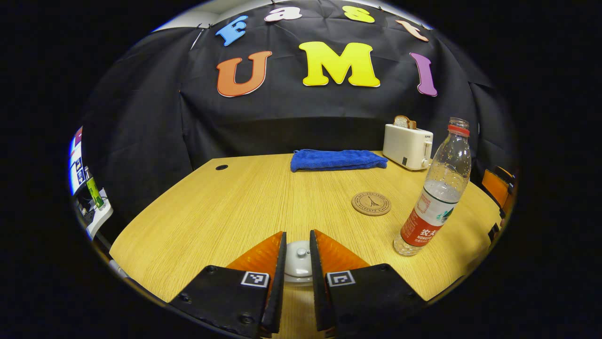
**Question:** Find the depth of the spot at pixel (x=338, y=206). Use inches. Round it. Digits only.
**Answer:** 12

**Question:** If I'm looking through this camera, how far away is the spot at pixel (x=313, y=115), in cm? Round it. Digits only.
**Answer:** 57

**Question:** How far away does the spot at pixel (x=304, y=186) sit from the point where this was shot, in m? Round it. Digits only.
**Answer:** 0.39

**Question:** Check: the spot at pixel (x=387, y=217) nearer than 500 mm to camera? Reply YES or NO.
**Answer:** YES.

